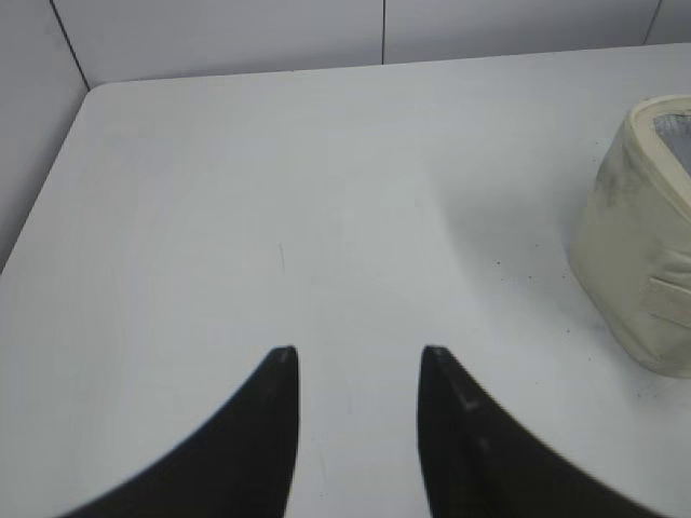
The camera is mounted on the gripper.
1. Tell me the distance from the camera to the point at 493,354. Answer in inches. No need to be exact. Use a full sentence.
Looking through the camera, the point at 493,354 is about 16 inches away.
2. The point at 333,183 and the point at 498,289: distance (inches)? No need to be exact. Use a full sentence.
In the real scene, the point at 333,183 and the point at 498,289 are separated by 8 inches, point to point.
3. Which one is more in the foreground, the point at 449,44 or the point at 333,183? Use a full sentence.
Between the point at 449,44 and the point at 333,183, the one that comes first in depth is the point at 333,183.
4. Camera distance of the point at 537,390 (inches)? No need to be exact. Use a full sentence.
The estimated depth of the point at 537,390 from the camera is 15 inches.
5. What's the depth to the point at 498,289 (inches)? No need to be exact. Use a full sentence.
From where the picture was taken, the point at 498,289 is about 17 inches away.
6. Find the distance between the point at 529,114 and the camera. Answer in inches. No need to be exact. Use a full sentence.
Measured from the camera, the point at 529,114 is 24 inches away.
